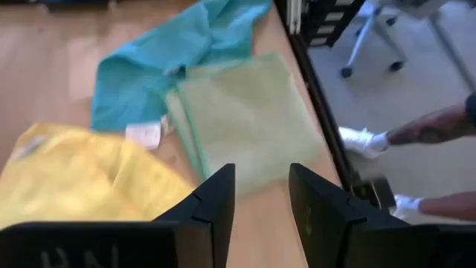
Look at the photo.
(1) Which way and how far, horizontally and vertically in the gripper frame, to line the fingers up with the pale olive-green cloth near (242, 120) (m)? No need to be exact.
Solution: left: 0.01 m / down: 0.05 m
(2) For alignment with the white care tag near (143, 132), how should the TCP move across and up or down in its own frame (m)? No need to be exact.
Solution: left: 0.15 m / down: 0.06 m
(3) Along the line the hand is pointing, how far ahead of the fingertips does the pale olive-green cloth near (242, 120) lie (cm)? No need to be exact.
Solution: 28 cm
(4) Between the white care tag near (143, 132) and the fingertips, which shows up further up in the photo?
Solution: the white care tag near (143, 132)
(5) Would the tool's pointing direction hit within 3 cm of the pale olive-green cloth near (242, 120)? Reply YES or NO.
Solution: NO
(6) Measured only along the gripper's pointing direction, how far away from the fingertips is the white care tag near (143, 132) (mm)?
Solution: 236 mm
